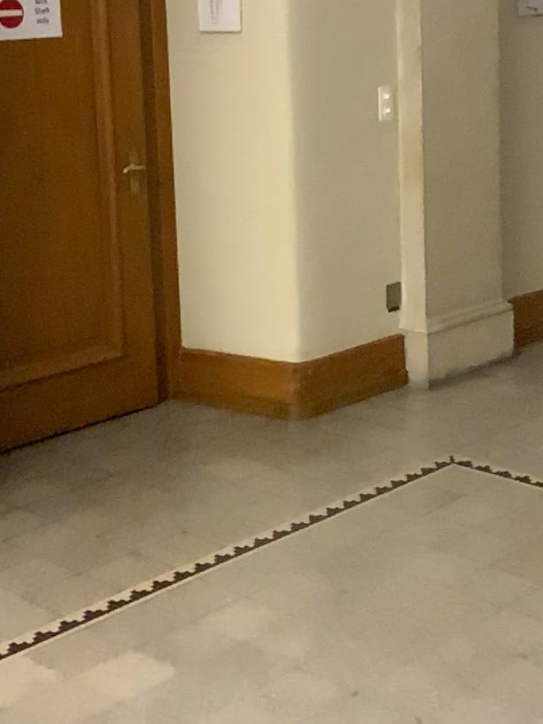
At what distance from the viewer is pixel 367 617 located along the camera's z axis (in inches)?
153

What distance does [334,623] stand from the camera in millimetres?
3869

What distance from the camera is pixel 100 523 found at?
465 centimetres

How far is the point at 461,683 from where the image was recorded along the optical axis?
11.6ft
